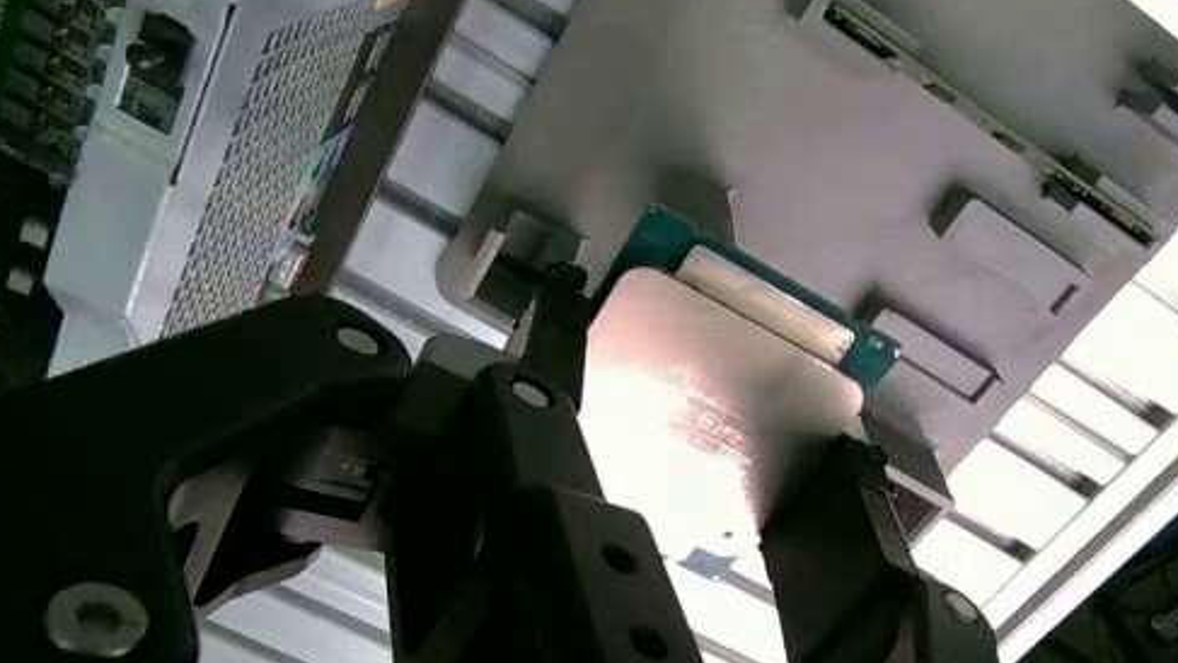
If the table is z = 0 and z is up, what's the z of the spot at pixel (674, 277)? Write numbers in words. twenty-one centimetres
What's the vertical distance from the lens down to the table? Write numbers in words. thirty-four centimetres
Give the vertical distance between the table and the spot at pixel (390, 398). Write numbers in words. twenty-five centimetres
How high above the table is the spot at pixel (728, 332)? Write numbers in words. twenty-one centimetres
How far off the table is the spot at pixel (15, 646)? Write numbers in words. thirty centimetres
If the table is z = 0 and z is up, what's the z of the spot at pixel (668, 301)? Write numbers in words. twenty-one centimetres
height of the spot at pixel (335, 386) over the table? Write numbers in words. twenty-five centimetres
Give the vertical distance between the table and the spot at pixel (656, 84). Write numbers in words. zero centimetres
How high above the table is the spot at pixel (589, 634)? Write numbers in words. twenty-eight centimetres
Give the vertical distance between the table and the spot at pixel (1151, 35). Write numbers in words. zero centimetres
